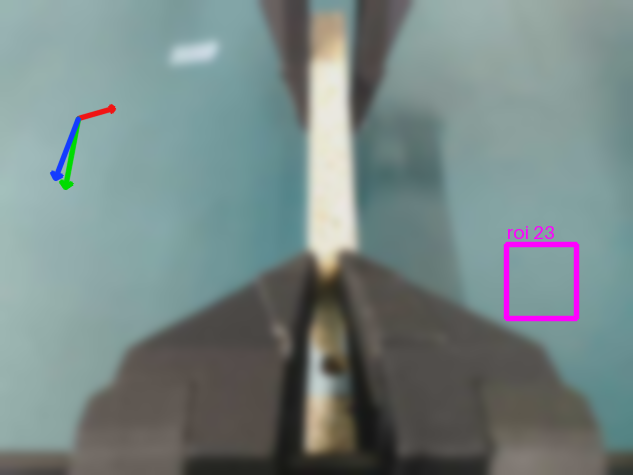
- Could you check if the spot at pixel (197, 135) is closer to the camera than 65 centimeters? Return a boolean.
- true
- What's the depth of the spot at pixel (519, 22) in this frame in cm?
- ~40.1 centimeters
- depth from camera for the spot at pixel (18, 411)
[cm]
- ~24.7 centimeters
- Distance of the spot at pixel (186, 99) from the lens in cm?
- ~36.3 centimeters
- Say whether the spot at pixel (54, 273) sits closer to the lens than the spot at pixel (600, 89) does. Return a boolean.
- true
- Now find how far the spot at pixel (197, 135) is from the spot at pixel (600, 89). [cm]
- ~21.8 centimeters
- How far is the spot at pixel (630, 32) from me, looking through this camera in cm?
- ~37.9 centimeters
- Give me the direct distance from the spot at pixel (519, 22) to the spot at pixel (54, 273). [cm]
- ~31.0 centimeters
